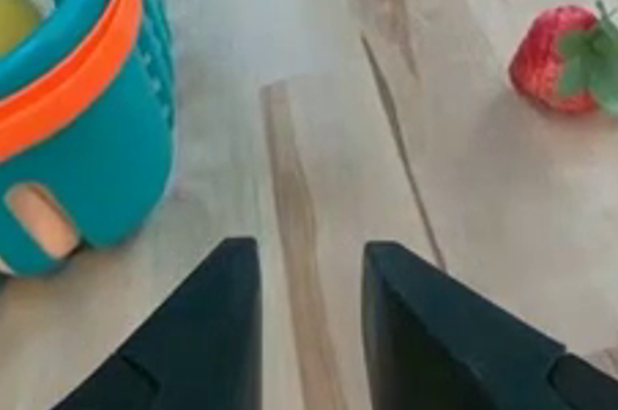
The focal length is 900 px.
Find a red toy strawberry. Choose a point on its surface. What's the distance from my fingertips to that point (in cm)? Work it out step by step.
Where the fingertips would meet: at (335, 278), depth ≈ 10.9 cm
Red toy strawberry: at (570, 72), depth ≈ 27.0 cm
Ahead = object depth - fingertip depth = 27.0 - 10.9 = 16.1 cm
Right of the fingertips ≈ 8.7 cm
Down from the fingertips ≈ -3.5 cm
Distance = √(ahead² + right² + down²) = √(16.1² + 8.7² + (-3.5)²) = 18.6 cm
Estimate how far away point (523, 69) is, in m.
0.29
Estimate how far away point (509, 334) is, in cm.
7.9
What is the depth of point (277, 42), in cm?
37.6
